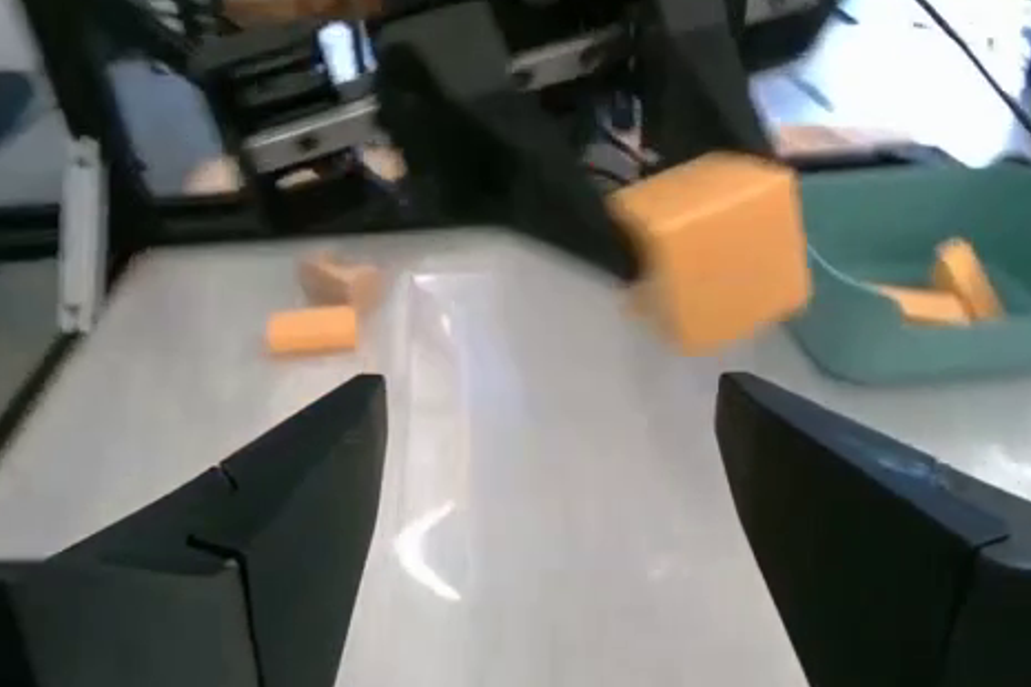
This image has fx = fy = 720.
breadth of the block seen at column 710, row 216: 1.2 inches
depth at the block seen at column 710, row 216: 5.1 inches
